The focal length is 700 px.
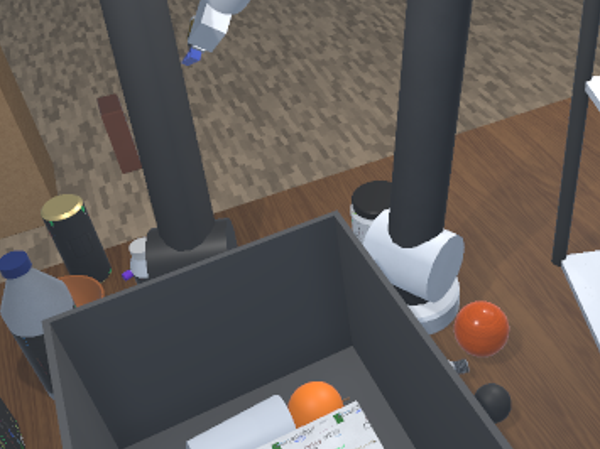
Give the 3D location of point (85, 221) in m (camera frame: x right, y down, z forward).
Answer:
(-0.281, -0.005, 0.976)

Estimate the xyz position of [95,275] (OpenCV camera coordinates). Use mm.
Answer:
(-280, 70, 1023)

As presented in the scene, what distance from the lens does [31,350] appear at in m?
0.829

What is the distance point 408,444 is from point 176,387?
0.262 meters

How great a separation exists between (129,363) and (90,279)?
278 mm

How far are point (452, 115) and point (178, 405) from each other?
0.445 metres

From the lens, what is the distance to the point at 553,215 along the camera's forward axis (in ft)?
3.311

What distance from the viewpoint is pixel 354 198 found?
3.119 ft

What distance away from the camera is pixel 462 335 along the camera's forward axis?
2.674 ft

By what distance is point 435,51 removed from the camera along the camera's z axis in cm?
69.2

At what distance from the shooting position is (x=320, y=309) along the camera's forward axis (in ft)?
2.692

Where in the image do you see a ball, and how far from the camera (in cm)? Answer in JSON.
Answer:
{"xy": [494, 400], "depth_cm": 75.0}

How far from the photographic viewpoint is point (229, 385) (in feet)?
2.742

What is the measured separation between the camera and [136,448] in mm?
826
